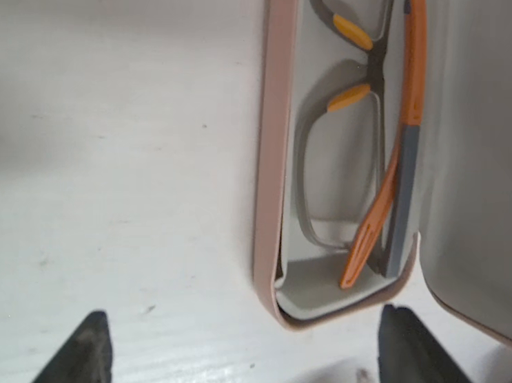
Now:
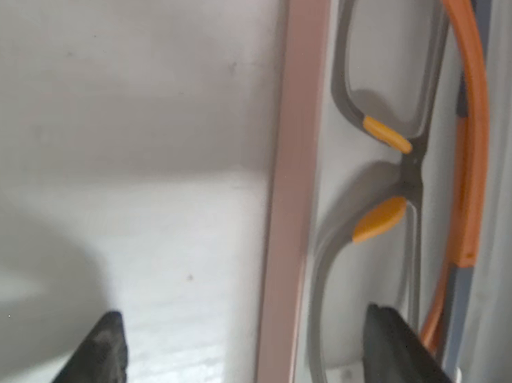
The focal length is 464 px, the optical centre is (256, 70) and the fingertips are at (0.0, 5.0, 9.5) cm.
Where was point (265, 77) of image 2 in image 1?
out of view
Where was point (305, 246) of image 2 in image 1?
[289, 108]
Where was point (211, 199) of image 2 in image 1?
[220, 70]
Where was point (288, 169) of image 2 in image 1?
[275, 50]
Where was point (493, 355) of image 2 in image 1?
[444, 220]
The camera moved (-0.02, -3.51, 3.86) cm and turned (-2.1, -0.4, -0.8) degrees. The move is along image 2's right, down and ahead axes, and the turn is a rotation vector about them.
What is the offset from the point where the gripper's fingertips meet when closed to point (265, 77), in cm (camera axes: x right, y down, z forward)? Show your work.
In image 1: out of view, so can't triangulate
Depth by eye ≈ 11.5 cm
Right of the camera = (x − centre x) × depth ÷ focal length = (265 − 256) × 11.5 ÷ 464 = 0.2 cm
Down from the camera = (y − centre y) × depth ÷ focal length = (77 − 70) × 11.5 ÷ 464 = 0.2 cm
From the fingertips = (right, down, depth) − fingertips = (0.2, 0.2, 11.5) − (0.0, 5.0, 9.5) = (0.2, -4.8, 2.0) cm
Is that point where the fingertips would close? no
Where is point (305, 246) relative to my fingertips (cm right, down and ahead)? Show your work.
In image 1: (289, 108)
Lens distortion: small
Corrected for the turn = (289, 108) rotated by (2.1, 0.4, 0.8) degrees = (292, 91)
Shift in y = 91 − 246 = -155 px
Pixels from centre = 91 − 70 = 21 px
Depth = (focal length × move down − pixels from centre × move ahead) ÷ shift = (464 × (-3.51) − 21 × 3.86) ÷ (-155) = (-1628.64 − 81.06) ÷ (-155) = -1709.7 ÷ (-155) = 11.0 cm
Right of the camera ≈ 1.2 cm
Down from the camera ≈ 3.9 cm
From the fingertips = (right, down, depth) − fingertips = (1.2, 3.9, 11.0) − (0.0, 5.0, 9.5) = (1.2, -1.1, 1.5) cm
Is that point where the fingertips would close? no
